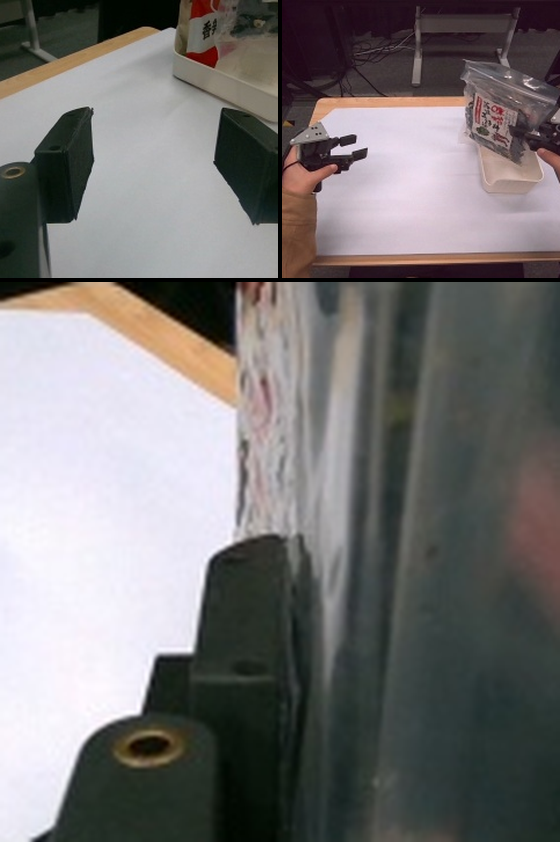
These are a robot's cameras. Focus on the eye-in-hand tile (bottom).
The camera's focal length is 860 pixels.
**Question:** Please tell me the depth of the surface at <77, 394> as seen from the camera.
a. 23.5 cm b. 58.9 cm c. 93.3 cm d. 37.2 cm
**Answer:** b

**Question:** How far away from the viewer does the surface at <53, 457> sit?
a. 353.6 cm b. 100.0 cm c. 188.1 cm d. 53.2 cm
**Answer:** d

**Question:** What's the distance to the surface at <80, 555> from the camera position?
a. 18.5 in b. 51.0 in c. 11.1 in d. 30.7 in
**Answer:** a

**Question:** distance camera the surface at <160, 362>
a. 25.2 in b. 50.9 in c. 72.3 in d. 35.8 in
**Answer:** a

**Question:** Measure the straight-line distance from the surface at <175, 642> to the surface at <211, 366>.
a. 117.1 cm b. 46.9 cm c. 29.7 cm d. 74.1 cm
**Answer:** c

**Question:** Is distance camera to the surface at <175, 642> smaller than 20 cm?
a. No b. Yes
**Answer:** a

